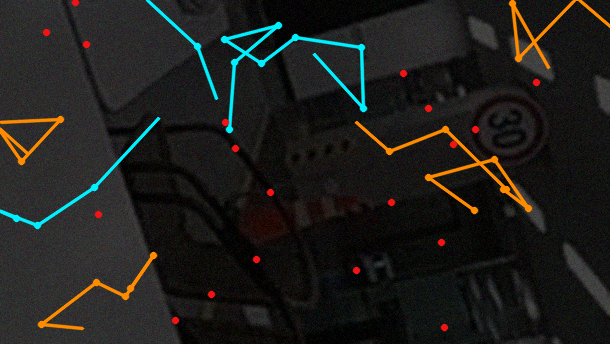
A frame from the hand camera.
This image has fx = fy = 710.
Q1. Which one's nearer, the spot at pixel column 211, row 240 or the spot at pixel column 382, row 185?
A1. The closer one is the spot at pixel column 211, row 240.

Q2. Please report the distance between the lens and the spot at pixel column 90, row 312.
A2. 1.3 ft, roughly.

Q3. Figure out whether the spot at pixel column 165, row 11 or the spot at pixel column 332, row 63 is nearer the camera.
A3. The spot at pixel column 165, row 11 is nearer the lens.

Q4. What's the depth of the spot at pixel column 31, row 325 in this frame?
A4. About 1.1 ft from the camera.

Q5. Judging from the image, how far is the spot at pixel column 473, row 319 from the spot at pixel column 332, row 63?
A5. Looks like 9.7 ft.

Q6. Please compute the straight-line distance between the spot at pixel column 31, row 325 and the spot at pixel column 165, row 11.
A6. Straight line: 3.1 ft.

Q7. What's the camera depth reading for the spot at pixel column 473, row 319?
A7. About 25.8 ft from the camera.

